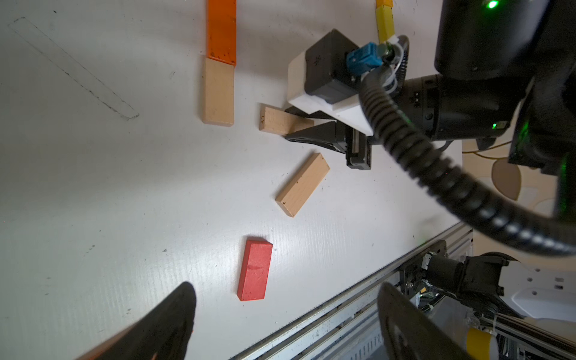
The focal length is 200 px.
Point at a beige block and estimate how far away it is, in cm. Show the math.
Position in the image: (219, 71)
Edge pixels: (204, 91), (233, 92)
Size in the image = √((233 - 204)² + (92 - 91)²) = 29 px
Actual size ≈ 2.9 cm
Distance from the camera = focal length · actual size / size in the image = 200 · 2.9 / 29 = 20.0 cm
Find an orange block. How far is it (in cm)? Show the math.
Position in the image: (220, 21)
Edge pixels: (207, 33), (236, 33)
Size in the image = 236 - 207 = 29 px
Actual size ≈ 2.9 cm
Distance from the camera = focal length · actual size / size in the image = 200 · 2.9 / 29 = 20.0 cm
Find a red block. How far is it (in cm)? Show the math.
Position in the image: (253, 281)
Edge pixels: (241, 268), (268, 273)
Size in the image = √((268 - 241)² + (273 - 268)²) = 27 px
Actual size ≈ 3.2 cm
Distance from the camera = focal length · actual size / size in the image = 200 · 3.2 / 27 = 23.7 cm
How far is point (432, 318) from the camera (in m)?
0.48
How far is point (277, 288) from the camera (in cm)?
26.0
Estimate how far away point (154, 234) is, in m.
0.19
